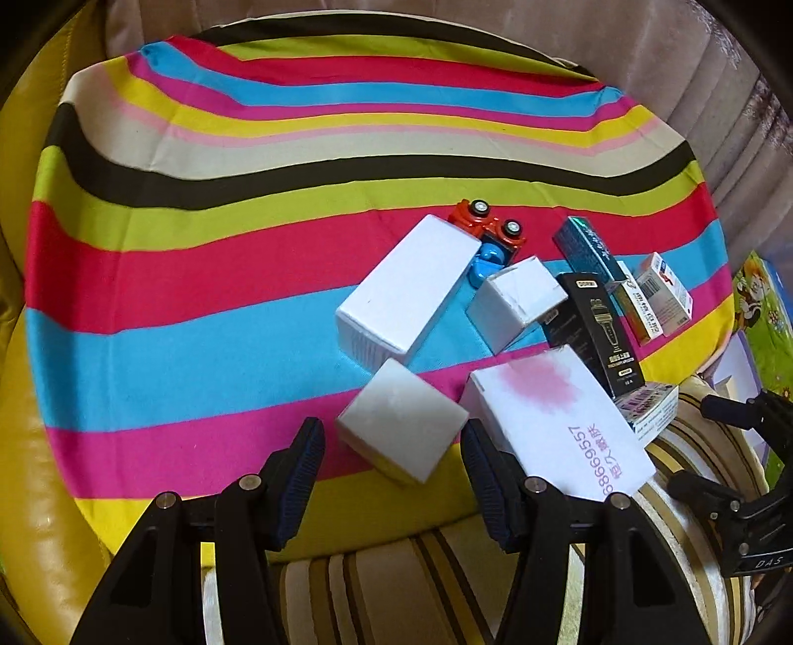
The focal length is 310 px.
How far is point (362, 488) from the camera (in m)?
0.138
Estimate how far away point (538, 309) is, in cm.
14.7
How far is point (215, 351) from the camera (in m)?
0.156
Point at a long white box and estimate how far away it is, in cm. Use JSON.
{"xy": [402, 293], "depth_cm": 13.8}
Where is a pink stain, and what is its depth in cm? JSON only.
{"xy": [541, 380], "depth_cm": 13.1}
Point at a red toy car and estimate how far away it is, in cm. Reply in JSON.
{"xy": [490, 230], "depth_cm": 18.1}
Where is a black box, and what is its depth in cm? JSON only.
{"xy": [595, 326], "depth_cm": 15.0}
